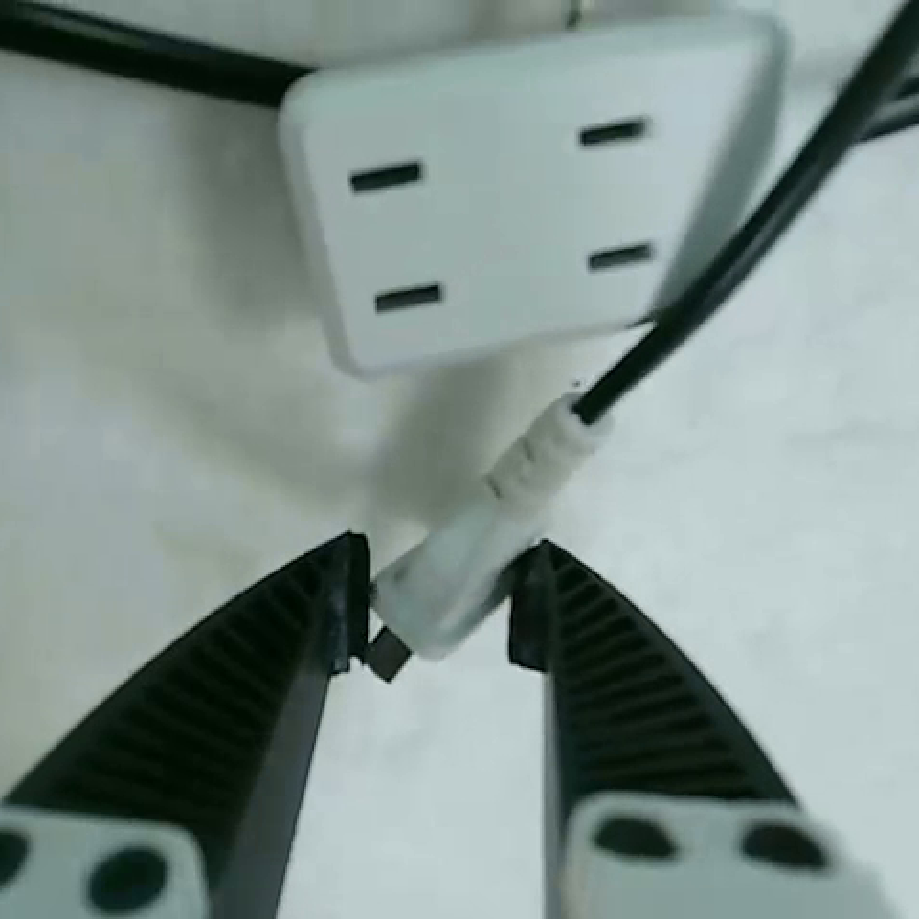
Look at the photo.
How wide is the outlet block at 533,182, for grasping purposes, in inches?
1.2 in.

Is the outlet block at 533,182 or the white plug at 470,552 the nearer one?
The outlet block.

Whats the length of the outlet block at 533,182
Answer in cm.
4.9 cm.

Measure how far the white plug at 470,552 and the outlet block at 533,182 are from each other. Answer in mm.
53 mm.

